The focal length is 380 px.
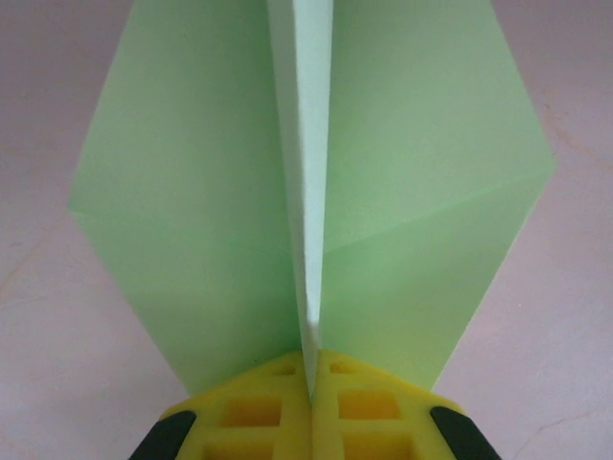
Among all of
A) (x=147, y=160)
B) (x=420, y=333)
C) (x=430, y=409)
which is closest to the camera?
(x=430, y=409)

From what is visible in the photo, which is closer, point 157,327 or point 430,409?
point 430,409

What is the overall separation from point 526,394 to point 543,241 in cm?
4.8

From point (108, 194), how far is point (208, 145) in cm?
2.8

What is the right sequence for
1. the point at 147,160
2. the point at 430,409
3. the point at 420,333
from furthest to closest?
the point at 420,333
the point at 147,160
the point at 430,409

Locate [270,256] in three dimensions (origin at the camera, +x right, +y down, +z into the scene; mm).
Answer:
(-9, 6, 91)

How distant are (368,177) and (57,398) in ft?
0.344

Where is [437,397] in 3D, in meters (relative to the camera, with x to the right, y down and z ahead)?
(0.024, 0.030, 0.068)

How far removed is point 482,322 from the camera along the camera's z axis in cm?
11.3

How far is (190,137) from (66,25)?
4.4 cm

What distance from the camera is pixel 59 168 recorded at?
0.320 feet

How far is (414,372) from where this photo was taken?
0.113 metres

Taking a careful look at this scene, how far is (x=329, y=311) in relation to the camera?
9.7cm

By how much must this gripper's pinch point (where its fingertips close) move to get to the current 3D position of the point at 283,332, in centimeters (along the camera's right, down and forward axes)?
(-0.8, -0.8, 0.4)

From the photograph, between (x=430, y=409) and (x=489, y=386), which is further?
(x=489, y=386)

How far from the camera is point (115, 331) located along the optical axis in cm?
10.4

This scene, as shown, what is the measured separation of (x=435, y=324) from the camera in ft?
0.364

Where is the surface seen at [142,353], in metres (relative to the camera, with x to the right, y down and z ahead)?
(-0.046, 0.035, 0.105)

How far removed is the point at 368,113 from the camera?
0.094 m

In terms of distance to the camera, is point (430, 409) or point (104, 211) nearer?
point (430, 409)

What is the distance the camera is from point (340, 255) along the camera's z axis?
93 mm

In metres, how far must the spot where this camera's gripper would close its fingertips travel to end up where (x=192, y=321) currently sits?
0.034

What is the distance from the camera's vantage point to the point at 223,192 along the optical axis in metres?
0.090

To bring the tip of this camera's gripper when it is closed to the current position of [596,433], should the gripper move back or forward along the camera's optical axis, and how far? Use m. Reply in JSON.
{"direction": "forward", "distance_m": 0.027}

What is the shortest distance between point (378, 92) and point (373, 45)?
12mm

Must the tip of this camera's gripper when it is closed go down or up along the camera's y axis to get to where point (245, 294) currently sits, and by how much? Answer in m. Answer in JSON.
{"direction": "up", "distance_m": 0.019}

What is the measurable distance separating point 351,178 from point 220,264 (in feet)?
0.126
